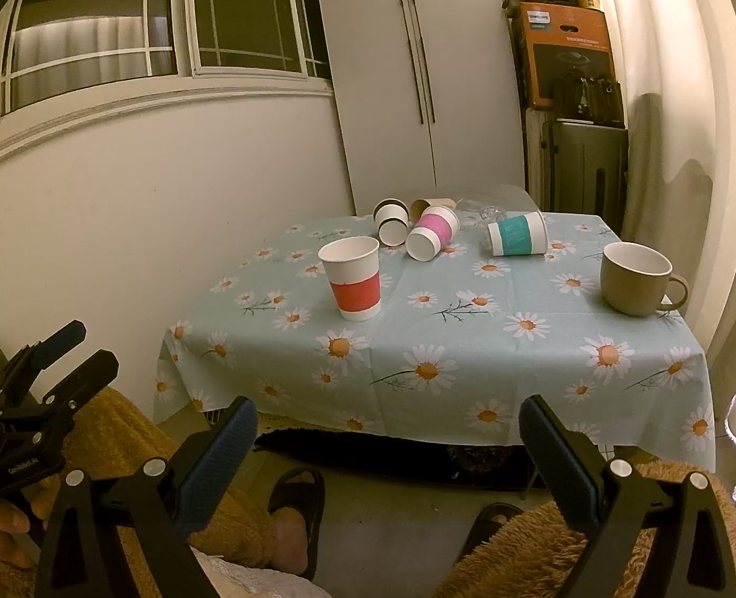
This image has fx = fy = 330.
Point column 289, row 192 lies at roughly 135.6 centimeters from the camera.
The range from the camera to point column 266, row 245 is 75.8 centimeters.
The scene depth at point column 303, row 276 is 56.2 centimeters.
Looking at point column 497, row 259 and point column 266, row 53, what sits nearer the lens is point column 497, row 259.
Relative to the camera, point column 460, row 370 sits at a depth of 32.8 centimeters.
Relative to the camera, point column 596, row 411 sits at a depth of 29.5 centimeters.
